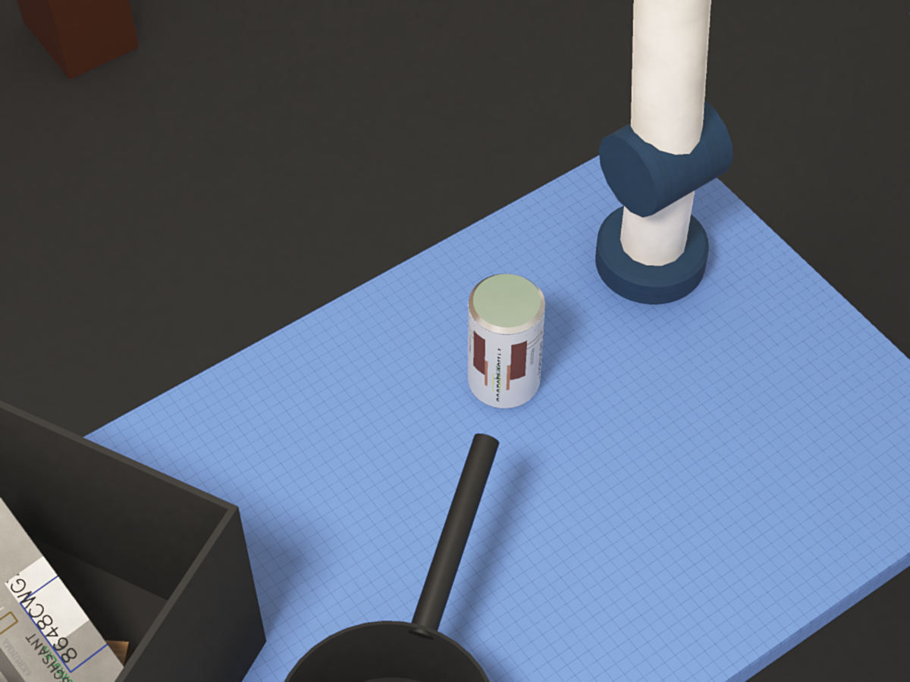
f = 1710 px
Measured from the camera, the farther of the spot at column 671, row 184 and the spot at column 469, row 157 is the spot at column 469, row 157.
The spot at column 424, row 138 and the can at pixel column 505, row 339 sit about 1.55 m from each other.
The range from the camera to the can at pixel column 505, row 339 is 1.46 m.
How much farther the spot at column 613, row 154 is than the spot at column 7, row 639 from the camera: 0.23 m.
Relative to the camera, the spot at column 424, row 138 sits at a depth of 2.96 m.
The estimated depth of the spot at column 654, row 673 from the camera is 1.39 m.
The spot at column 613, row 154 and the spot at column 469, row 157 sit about 1.44 m from each other.
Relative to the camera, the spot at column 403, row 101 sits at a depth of 3.01 m.
